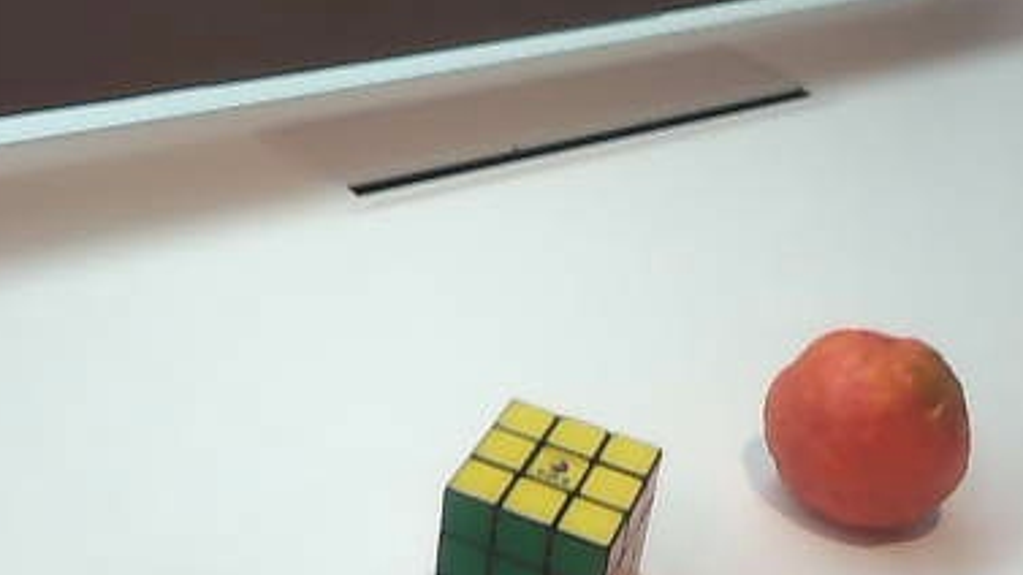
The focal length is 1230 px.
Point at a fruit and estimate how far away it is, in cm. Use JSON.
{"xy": [864, 410], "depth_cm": 44.3}
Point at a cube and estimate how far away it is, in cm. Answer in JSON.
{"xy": [546, 505], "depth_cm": 38.7}
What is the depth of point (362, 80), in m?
0.827
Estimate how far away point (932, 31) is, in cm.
101.3
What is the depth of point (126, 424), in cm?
49.5
